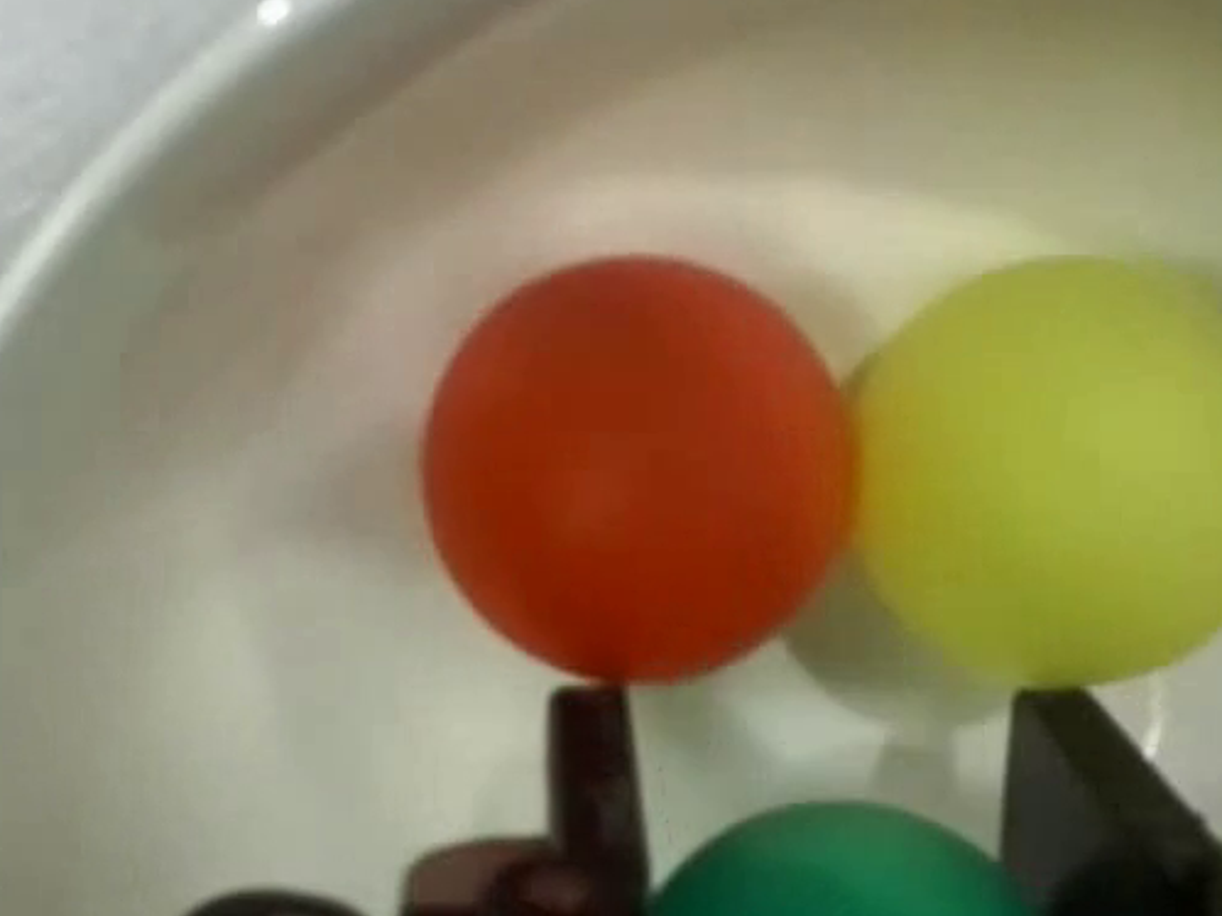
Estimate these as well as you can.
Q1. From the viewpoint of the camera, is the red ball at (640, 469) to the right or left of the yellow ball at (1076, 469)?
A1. left

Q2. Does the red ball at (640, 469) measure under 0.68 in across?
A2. no

